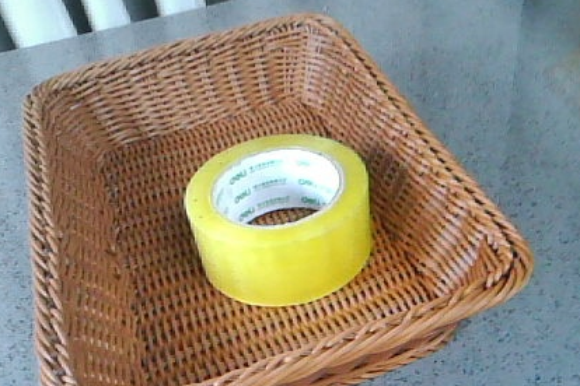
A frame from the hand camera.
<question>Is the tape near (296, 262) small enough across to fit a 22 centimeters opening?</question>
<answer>Yes</answer>
